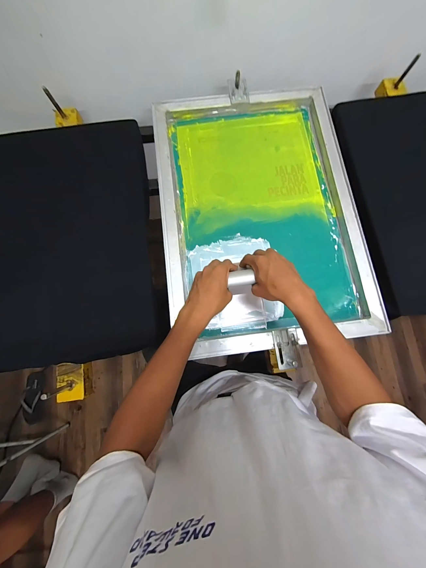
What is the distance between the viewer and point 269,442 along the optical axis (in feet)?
0.85

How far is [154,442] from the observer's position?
0.30 m

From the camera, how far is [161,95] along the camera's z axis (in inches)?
27.78

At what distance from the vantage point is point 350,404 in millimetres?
307

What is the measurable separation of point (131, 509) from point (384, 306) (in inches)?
21.90

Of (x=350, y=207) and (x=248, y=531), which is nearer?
(x=248, y=531)

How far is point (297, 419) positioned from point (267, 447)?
6.9 cm

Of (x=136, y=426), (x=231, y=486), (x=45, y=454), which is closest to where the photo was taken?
(x=231, y=486)

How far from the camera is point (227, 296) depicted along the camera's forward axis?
0.38 metres

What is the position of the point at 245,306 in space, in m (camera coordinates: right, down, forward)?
(0.076, 0.051, 0.497)

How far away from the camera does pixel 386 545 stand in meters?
0.16

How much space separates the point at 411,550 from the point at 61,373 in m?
0.57

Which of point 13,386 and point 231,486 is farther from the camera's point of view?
point 13,386

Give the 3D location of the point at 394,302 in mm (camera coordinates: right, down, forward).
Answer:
(428, 43, 504)

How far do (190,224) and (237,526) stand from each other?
50.4cm

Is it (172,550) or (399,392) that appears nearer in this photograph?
(172,550)

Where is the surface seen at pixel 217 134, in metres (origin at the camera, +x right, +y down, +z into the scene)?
(0.012, -0.405, 0.578)

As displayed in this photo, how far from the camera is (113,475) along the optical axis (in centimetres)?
23.6

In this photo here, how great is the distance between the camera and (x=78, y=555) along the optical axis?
0.18m

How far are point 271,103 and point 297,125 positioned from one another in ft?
0.31

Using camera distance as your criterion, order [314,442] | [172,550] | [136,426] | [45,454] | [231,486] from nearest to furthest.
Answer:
[172,550], [231,486], [314,442], [136,426], [45,454]

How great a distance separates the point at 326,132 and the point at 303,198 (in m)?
0.19

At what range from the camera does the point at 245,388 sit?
15.92 inches
